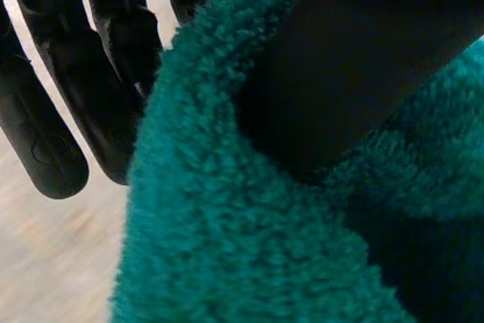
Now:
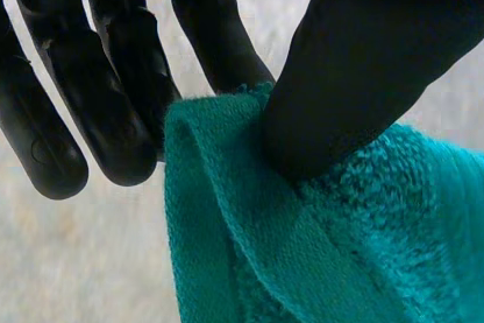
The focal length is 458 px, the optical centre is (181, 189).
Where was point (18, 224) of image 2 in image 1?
[24, 237]
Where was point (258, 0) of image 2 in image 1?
out of view
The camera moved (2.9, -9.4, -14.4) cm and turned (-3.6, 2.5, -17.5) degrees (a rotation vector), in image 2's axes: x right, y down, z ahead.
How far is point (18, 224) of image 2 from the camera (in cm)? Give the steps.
Match in image 1: (24, 237)
Lens distortion: small
Corrected for the turn = (24, 237) rotated by (3.6, -2.5, 17.5) degrees = (-1, 156)
Parallax in y = 156 - 224 = -68 px
Pixels from centre = 156 - 189 = -33 px
Depth = (focal length × move down - pixels from centre × move ahead) / parallax = (458 × (-9.4) - (-33) × (-14.4)) / (-68) = (-4305.2 - 475.2) / (-68) = -4780.4 / (-68) = 70.3 cm
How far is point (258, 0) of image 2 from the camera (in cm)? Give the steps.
Match in image 1: out of view, so can't triangulate
Depth by eye ≈ 78.6 cm
